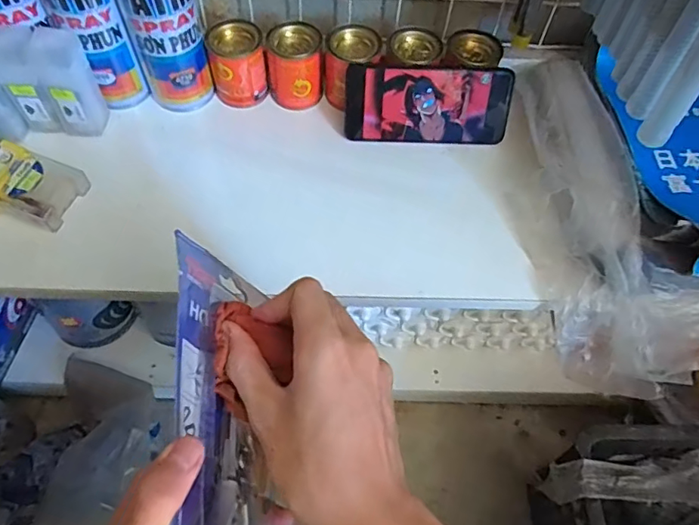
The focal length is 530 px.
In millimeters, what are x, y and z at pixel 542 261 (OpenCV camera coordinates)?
(174, -1, 474)

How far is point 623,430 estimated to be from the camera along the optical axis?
0.57 m

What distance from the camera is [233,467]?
29.8cm

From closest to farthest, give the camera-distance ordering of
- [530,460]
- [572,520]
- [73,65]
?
1. [73,65]
2. [572,520]
3. [530,460]

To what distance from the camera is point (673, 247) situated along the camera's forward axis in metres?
0.44

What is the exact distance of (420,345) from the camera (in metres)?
0.75

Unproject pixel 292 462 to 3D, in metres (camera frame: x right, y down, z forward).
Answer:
(-0.027, 0.097, 0.254)

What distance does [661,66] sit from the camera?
383mm

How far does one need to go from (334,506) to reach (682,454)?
555mm

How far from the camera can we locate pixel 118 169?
1.860ft

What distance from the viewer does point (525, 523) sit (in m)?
0.69

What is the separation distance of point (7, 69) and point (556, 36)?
0.55 m

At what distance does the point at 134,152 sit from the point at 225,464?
0.39m

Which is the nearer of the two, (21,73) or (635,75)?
(635,75)

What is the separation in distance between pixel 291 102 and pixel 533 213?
10.69 inches

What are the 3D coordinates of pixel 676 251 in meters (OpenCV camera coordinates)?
(0.271, -0.009, 0.435)

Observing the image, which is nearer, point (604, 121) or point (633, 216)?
point (633, 216)

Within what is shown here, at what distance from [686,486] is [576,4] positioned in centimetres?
50.9

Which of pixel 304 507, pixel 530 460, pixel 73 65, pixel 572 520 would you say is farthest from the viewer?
pixel 530 460

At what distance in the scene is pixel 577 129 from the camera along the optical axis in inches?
20.19

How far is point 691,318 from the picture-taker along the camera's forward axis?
45.7 centimetres

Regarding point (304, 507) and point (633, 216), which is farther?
point (633, 216)

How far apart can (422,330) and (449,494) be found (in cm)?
22.9
